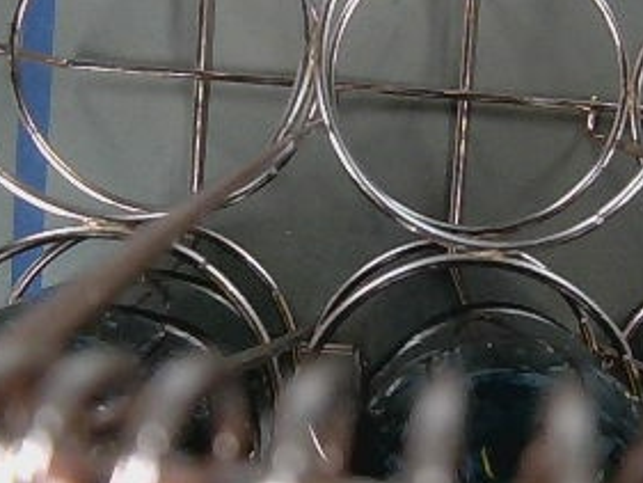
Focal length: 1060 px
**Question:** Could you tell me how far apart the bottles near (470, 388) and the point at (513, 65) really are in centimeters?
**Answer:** 18.1 centimetres

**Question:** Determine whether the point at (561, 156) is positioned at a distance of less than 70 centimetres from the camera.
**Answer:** Yep.

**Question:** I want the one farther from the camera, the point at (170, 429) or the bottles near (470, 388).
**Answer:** The bottles near (470, 388), it's more distant.

